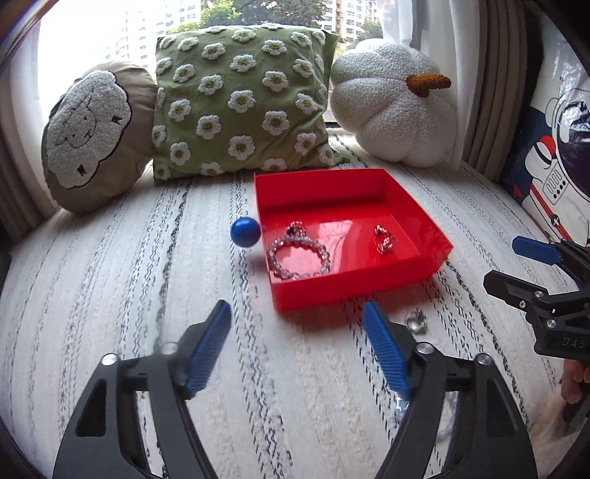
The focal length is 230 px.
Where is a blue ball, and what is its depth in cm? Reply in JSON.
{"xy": [244, 231], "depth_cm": 23.7}
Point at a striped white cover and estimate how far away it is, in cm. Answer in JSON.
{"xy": [295, 399], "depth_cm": 15.7}
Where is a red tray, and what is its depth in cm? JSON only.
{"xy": [341, 206], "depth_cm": 33.7}
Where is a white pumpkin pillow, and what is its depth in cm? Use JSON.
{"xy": [388, 98], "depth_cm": 36.4}
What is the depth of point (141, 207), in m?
0.348
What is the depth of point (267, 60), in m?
0.320
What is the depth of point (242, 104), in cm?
33.1
